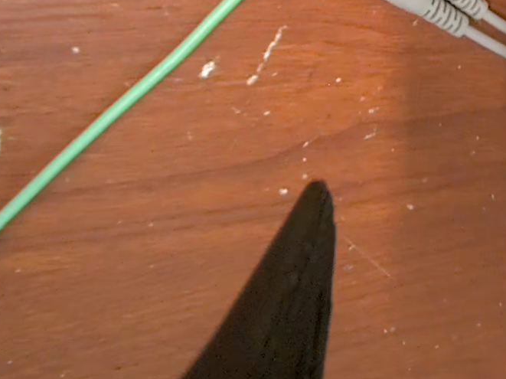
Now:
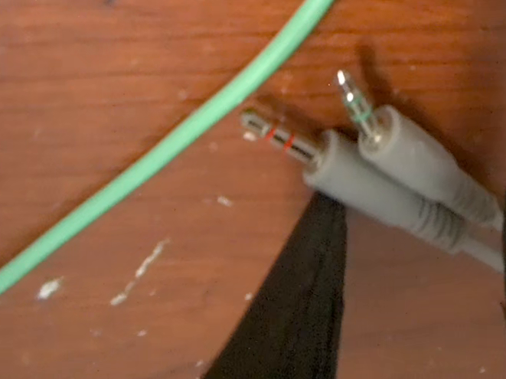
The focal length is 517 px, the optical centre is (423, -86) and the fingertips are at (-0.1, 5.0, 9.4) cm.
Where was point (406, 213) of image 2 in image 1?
[422, 3]
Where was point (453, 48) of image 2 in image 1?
out of view
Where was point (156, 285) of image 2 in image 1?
[277, 67]
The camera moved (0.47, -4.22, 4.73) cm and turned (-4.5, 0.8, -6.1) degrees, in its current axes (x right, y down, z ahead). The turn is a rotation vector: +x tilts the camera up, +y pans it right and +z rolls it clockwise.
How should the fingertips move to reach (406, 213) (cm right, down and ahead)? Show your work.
In image 1: (422, 3)
Lens distortion: small
With the camera's turn undone = (422, 3) rotated by (4.5, -0.8, 6.1) degrees = (408, -39)
Shift in y = -39 - 213 = -252 px
Pixels from centre = -39 - (-86) = 47 px
Depth = (focal length · move down - pixels from centre · move ahead) / shift = (517 · (-4.22) - 47 · 4.73) / (-252) = (-2181.74 - 222.31) / (-252) = -2404.05 / (-252) = 9.5 cm
Right of the camera ≈ -0.3 cm
Down from the camera ≈ 5.2 cm
From the fingertips = (right, down, depth) - fingertips = (-0.3, 5.2, 9.5) - (-0.1, 5.0, 9.4) = (-0.2, 0.2, 0.1) cm
Between the fingers? yes
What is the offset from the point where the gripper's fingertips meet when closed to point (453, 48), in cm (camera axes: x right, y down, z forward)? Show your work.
In image 1: out of view, so can't triangulate
Depth by eye ≈ 8.7 cm
Right of the camera = (x - centre x) · depth / focal length = (453 - 423) · 8.7 / 517 = 0.5 cm
Down from the camera = (y - centre y) · depth / focal length = (48 - (-86)) · 8.7 / 517 = 2.3 cm
From the fingertips = (right, down, depth) - fingertips = (0.5, 2.3, 8.7) - (-0.1, 5.0, 9.4) = (0.6, -2.7, -0.7) cm
Between the fingers? no
